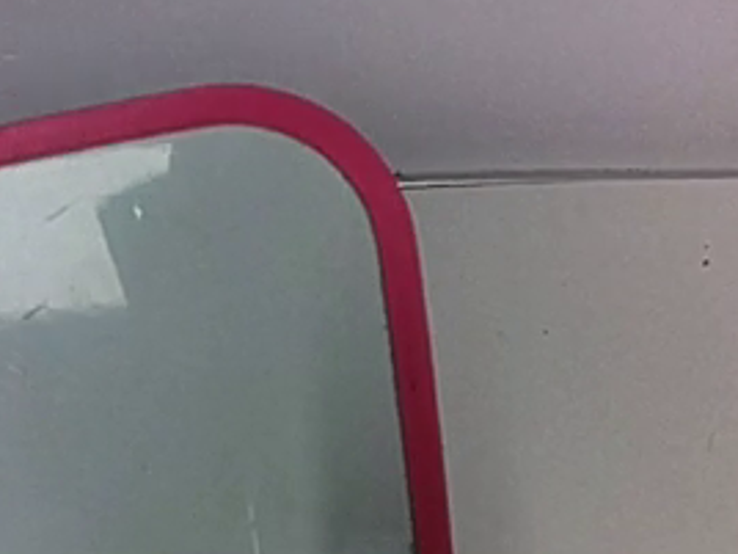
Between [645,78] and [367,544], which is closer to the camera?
[367,544]

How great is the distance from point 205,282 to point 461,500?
27.3 centimetres

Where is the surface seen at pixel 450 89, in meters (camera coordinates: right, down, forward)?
(0.049, -0.112, 0.563)

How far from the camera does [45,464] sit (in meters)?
0.136

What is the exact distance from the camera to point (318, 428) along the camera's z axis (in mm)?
141

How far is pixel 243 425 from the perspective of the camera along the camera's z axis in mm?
139

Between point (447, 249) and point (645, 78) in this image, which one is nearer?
point (447, 249)

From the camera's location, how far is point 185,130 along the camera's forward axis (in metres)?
0.131

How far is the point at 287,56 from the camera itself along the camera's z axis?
1.803 ft

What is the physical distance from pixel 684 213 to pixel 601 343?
122mm

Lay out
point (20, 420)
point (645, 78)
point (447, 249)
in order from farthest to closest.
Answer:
point (645, 78)
point (447, 249)
point (20, 420)

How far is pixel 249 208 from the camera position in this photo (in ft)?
0.440

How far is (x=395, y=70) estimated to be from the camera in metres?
0.555

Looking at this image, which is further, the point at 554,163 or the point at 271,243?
the point at 554,163

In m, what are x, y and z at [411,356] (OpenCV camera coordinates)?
(0.006, 0.012, 0.140)

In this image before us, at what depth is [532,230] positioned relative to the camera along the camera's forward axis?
51.9 centimetres

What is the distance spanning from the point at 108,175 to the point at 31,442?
42 millimetres

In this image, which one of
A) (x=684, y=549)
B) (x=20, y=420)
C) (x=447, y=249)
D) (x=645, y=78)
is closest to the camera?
(x=20, y=420)

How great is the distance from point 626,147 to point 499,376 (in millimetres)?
221

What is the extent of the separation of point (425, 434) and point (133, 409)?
0.044 metres

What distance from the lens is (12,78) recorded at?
554mm

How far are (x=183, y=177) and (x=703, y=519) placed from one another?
1.022ft

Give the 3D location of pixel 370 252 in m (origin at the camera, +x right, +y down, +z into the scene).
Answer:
(0.000, -0.004, 0.138)
